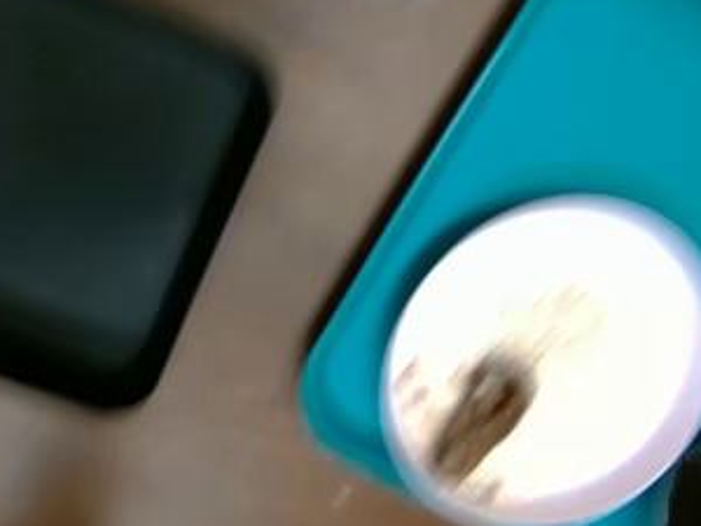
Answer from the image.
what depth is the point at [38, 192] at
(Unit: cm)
35.4cm.

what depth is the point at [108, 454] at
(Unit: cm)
40.0cm.

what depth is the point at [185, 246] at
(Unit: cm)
37.5cm.

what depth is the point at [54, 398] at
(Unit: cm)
38.6cm.

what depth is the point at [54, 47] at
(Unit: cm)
33.8cm.

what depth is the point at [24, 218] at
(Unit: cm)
35.7cm.

